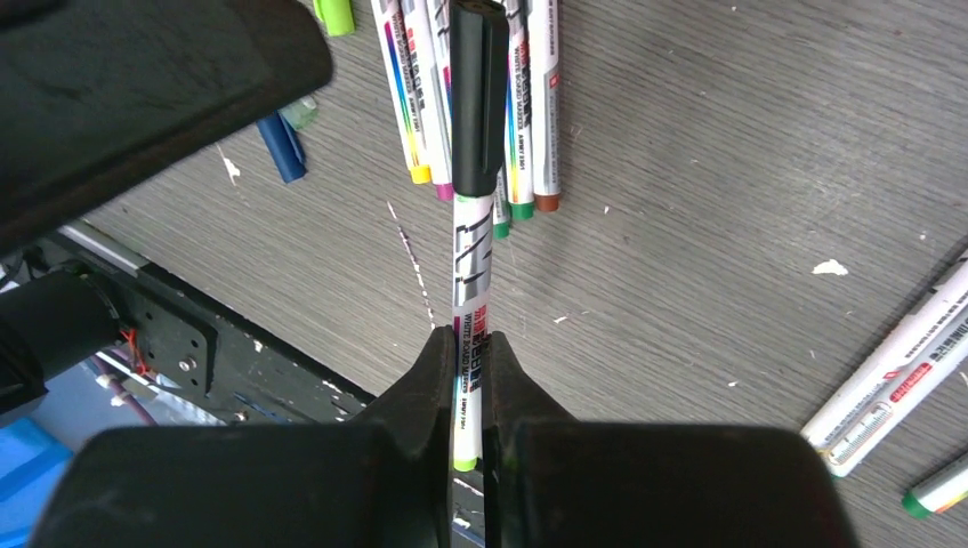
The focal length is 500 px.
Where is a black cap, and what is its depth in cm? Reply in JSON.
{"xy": [478, 22], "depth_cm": 9.5}
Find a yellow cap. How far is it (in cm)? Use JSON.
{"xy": [421, 170], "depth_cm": 21.1}
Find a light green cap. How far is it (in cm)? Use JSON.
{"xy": [340, 27], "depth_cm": 19.5}
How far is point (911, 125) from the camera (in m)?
0.152
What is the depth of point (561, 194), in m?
0.203
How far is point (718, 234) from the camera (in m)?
0.188
